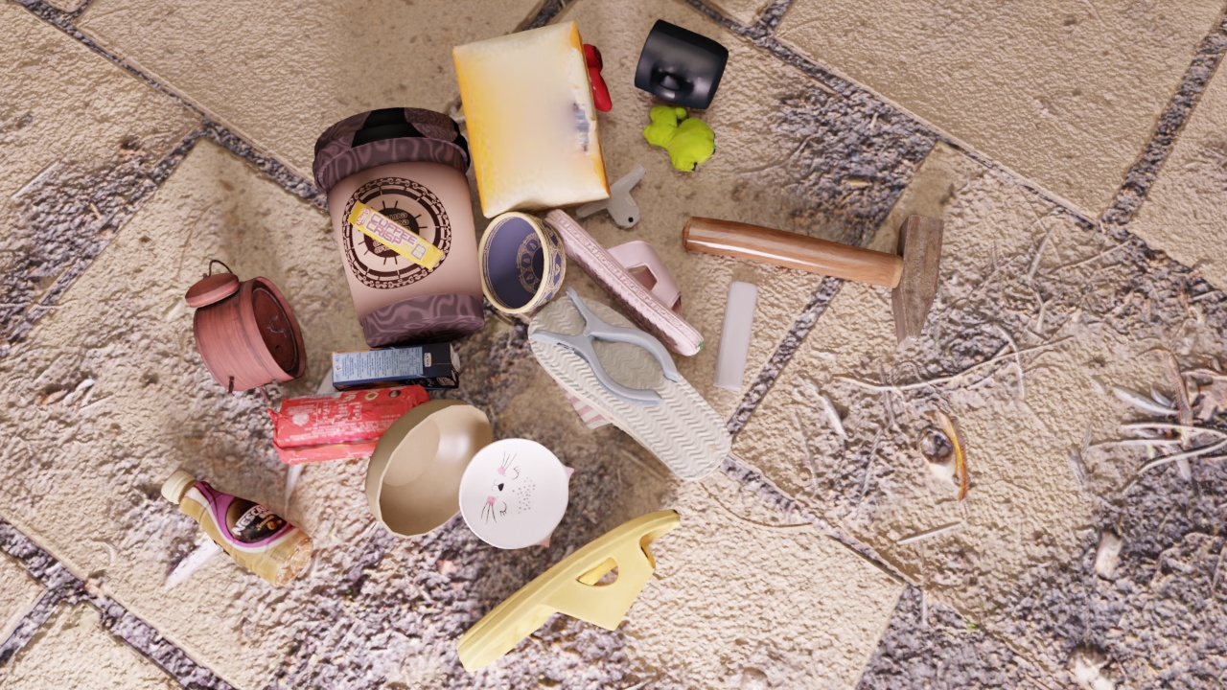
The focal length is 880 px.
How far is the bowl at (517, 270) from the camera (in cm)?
100.2
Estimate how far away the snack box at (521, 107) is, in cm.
99.7
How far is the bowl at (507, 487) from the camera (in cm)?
93.1
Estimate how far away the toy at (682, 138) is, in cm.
108.0
